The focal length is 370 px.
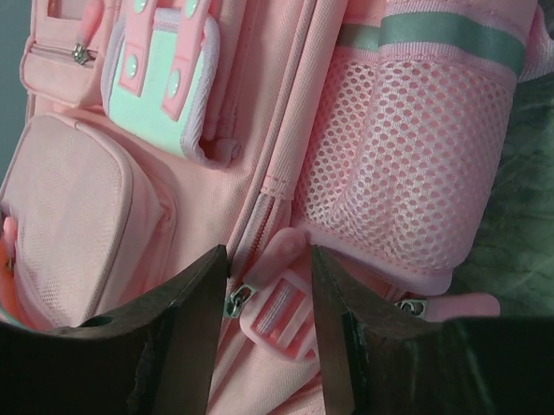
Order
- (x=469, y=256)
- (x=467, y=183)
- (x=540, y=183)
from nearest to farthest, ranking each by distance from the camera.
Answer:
(x=467, y=183) < (x=540, y=183) < (x=469, y=256)

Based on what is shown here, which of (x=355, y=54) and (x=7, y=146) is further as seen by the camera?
(x=7, y=146)

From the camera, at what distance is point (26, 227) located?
0.210m

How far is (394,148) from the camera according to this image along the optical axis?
0.120m

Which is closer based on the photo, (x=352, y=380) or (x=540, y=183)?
(x=352, y=380)

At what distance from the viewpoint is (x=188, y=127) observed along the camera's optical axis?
14.7 cm

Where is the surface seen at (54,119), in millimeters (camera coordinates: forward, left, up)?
(230, 140, 55)

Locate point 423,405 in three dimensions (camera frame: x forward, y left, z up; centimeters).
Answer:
(4.0, -1.6, -2.2)

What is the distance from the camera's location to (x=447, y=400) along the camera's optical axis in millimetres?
34

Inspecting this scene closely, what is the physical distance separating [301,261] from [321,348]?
0.140ft

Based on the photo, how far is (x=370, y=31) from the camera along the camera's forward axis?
0.133 metres

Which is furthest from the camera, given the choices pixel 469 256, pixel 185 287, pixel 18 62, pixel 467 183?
pixel 18 62

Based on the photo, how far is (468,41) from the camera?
11.0 cm

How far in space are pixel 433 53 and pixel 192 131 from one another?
0.295 feet

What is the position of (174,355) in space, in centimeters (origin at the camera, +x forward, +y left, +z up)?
(7.8, 2.2, -3.2)

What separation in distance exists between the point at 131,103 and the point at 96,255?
0.076 meters

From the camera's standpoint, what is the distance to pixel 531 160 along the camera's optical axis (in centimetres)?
14.2

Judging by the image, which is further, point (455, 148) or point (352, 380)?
point (455, 148)

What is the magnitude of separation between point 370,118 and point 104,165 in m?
0.129

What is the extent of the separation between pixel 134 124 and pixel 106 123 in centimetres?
5.3

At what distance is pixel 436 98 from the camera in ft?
0.372

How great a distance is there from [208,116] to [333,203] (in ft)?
0.201

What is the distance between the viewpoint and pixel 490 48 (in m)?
0.111
